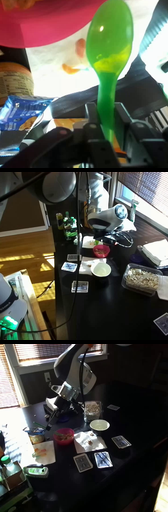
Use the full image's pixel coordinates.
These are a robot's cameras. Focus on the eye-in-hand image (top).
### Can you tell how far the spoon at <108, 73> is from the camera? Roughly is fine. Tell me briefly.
Looks like 14 cm.

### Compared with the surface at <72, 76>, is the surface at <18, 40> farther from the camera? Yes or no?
no

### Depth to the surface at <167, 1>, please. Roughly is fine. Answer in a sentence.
The surface at <167, 1> sits about 27 cm away.

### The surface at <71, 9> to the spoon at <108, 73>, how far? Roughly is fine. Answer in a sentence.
It's about 11 cm.

